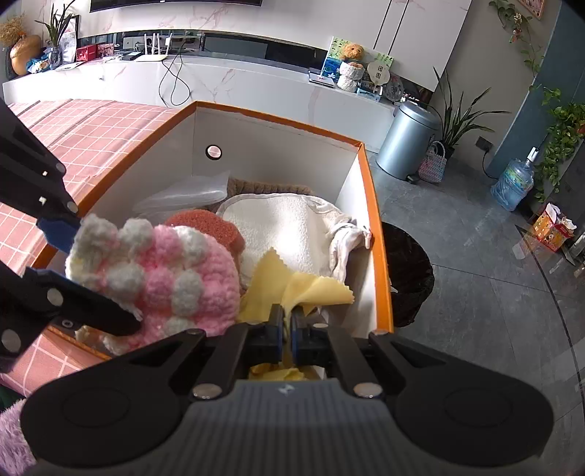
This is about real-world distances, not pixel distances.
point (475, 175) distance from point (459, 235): 40 inches
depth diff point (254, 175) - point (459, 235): -33 inches
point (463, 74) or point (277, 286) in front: Point (277, 286)
